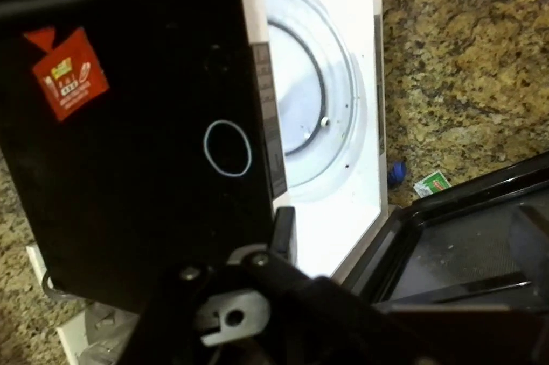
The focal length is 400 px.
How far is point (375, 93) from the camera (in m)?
0.452
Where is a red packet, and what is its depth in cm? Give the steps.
Position in the image: (70, 74)
Edges: (47, 28), (84, 104)
Span in the image = √((84 − 47)² + (104 − 28)²) = 85 px
Actual span ≈ 6.0 cm
Depth = focal length × actual span / span in the image = 400 × 6.0 / 85 = 28.2 cm
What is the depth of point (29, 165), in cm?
37.4
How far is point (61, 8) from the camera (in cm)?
28.0
